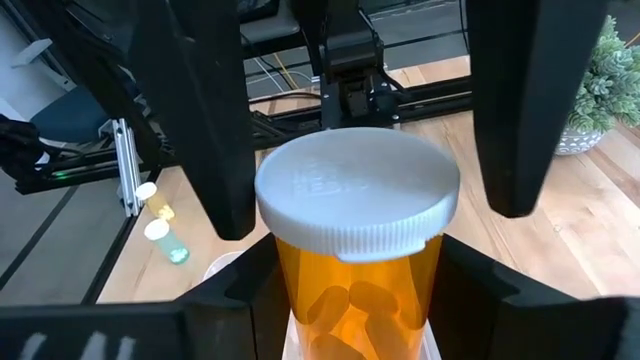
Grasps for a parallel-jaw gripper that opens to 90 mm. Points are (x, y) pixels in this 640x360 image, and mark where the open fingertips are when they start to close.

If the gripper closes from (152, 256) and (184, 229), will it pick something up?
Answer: Yes

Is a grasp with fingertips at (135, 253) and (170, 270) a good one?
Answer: No

